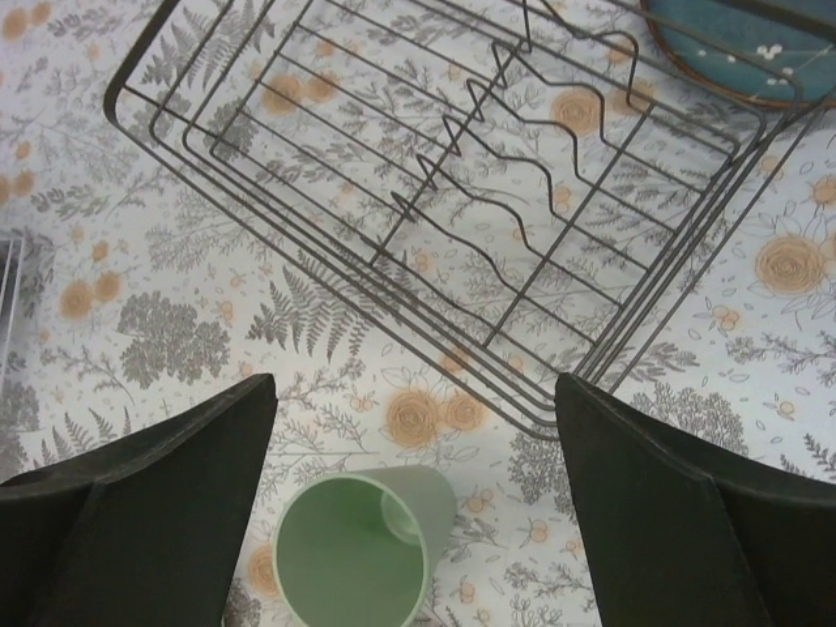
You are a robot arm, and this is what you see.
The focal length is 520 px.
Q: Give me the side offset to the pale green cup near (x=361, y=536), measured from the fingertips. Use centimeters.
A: 4 left
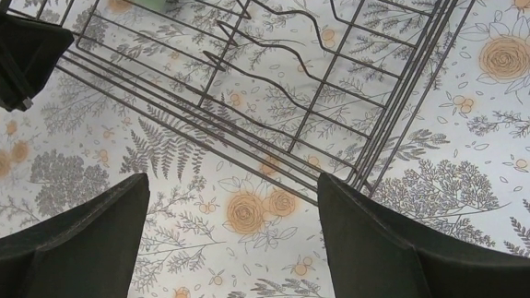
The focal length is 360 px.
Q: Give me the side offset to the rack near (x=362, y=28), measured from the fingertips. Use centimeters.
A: 12 right
